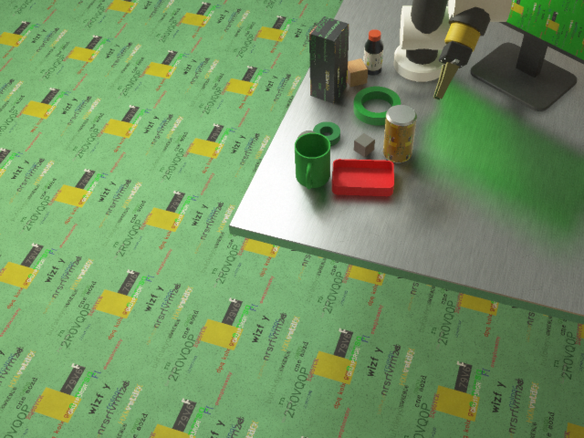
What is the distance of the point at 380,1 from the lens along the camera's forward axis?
207.1cm

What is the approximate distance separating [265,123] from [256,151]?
147 mm

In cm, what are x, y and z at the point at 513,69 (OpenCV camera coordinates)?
(55.2, -37.2, 185.3)

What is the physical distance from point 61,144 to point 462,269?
1.733 metres

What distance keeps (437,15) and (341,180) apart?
441 mm

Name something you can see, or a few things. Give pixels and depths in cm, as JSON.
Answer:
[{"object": "cube", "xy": [357, 73], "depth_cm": 181.8}, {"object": "bottle", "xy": [373, 53], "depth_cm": 182.0}]

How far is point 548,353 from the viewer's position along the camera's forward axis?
2.102m

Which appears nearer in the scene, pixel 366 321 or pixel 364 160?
pixel 364 160

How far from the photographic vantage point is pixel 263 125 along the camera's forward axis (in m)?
2.731

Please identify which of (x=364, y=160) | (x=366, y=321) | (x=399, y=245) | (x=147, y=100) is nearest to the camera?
(x=399, y=245)

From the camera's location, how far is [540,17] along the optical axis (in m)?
1.704

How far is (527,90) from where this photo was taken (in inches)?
70.94

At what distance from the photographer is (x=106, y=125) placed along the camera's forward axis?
2759mm

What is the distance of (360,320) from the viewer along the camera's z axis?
2191 millimetres

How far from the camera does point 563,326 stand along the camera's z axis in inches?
84.90

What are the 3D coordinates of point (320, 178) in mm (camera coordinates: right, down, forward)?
(63, -88, 1620)

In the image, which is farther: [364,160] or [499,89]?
[499,89]

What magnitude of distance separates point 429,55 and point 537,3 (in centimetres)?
27.3
